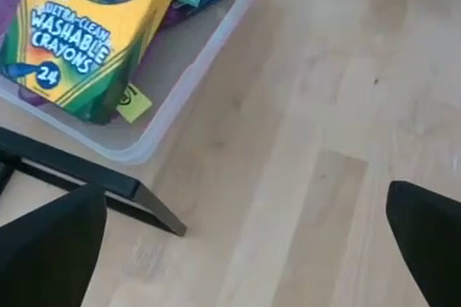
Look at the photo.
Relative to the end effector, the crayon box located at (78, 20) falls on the left.
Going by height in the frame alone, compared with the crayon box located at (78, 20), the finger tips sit lower.
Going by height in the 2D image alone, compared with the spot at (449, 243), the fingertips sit higher.
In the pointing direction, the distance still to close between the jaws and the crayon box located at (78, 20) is 5.7 in.
